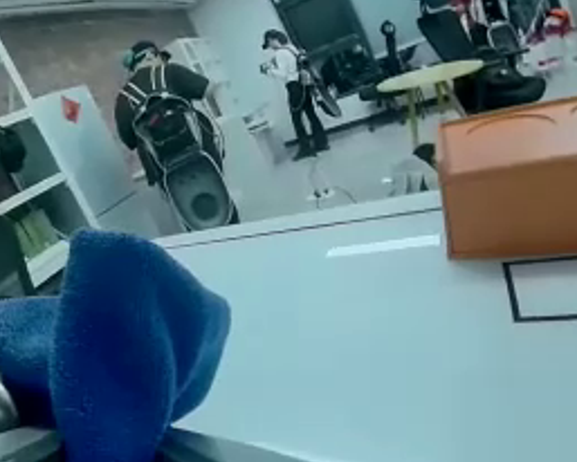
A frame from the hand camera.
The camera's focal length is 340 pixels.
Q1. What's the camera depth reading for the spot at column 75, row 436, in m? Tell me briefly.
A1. 0.06 meters from the camera.

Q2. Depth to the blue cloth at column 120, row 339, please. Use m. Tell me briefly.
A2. Looks like 0.07 meters.

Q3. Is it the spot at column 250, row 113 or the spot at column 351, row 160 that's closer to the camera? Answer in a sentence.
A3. The spot at column 351, row 160 is nearer.

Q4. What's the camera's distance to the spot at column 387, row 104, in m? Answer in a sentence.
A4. It's 4.45 meters away.

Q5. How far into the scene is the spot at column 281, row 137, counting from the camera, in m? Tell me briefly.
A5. 4.92 meters or so.

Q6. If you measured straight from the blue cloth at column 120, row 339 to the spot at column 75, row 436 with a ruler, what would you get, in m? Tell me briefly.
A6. Just about 0.03 meters.

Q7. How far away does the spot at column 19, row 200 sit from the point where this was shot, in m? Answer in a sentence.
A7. I'd estimate 1.35 meters.

